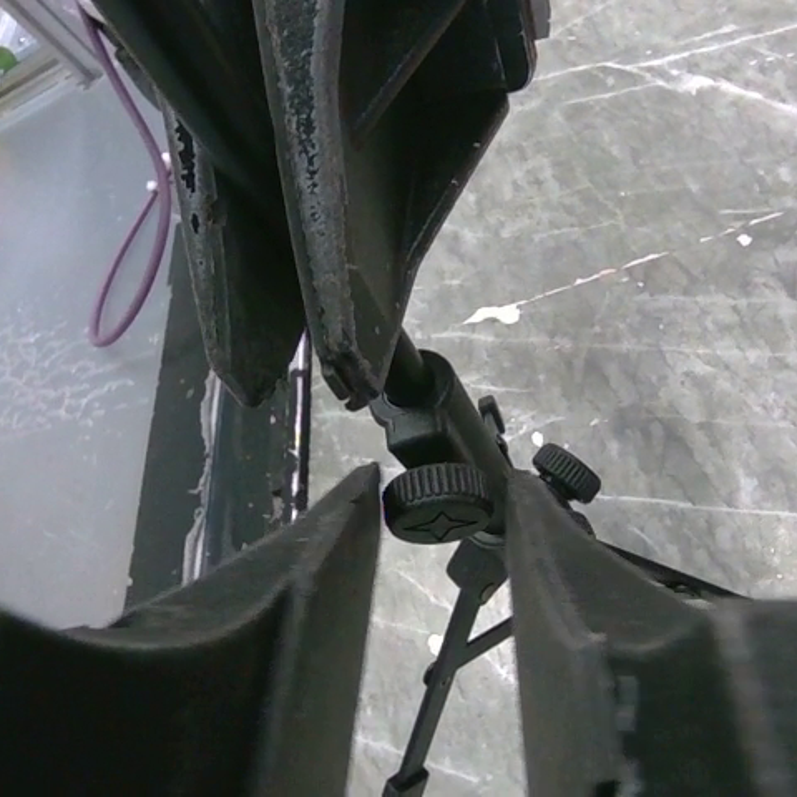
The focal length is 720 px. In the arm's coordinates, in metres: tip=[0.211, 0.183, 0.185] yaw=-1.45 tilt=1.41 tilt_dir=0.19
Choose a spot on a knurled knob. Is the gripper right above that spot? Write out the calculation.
Knurled knob: pixel (437, 500)
Spot straight below the gripper: (440, 485)
Gap right in the image ≈ 0.001 m
Gap up in the image ≈ -0.005 m
Image right, in the arm's axes = (cos(yaw), sin(yaw)) = (cos(-1.45), sin(-1.45)) = (0.121, -0.993)
Image up, in the arm's axes = (-sin(yaw), cos(yaw)) = (0.993, 0.121)
Move = gap right × image right + gap up × image up = 0.001 × (0.121, -0.993) + (-0.005) × (0.993, 0.121) = (-0.005, -0.002) m
Target = tip + move = (0.211, 0.183) + (-0.005, -0.002) = (0.206, 0.181) m
Length of the move = √((-0.005)² + (-0.002)²) = 0.005 m
Lined up (within 0.02 m)? 0.005 < 0.02, so yes
